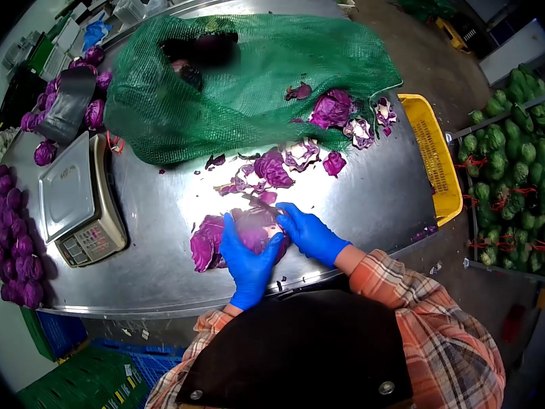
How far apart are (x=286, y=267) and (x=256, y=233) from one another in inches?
6.64

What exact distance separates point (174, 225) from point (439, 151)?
3.593 ft

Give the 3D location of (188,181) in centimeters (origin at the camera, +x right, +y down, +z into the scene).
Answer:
(-20.6, -5.5, 48.1)

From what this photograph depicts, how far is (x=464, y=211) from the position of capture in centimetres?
109.9

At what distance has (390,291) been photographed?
27.1cm

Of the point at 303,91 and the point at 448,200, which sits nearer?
the point at 303,91

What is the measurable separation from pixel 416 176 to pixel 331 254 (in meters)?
0.370

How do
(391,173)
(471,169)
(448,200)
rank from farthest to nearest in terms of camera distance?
1. (471,169)
2. (448,200)
3. (391,173)

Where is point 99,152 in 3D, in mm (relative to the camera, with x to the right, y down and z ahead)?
(-464, -138, 407)

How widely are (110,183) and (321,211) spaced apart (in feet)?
1.846

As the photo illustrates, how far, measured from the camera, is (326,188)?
1.574 ft

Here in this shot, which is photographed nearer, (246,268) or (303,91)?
(246,268)

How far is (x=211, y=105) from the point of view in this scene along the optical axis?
0.407 metres

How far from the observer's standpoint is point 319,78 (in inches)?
19.51

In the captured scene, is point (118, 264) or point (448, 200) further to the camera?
point (448, 200)

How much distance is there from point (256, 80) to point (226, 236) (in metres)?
0.368

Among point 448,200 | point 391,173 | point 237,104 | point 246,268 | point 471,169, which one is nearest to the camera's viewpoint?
point 246,268

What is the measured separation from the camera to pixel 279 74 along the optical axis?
0.459 metres

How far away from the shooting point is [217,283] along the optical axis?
46.0 centimetres

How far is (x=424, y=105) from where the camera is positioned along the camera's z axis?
71.5 cm

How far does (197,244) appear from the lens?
1.513 feet

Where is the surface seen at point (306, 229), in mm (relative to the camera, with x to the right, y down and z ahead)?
(60, 43, 362)

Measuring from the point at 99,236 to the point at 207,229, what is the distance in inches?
12.26
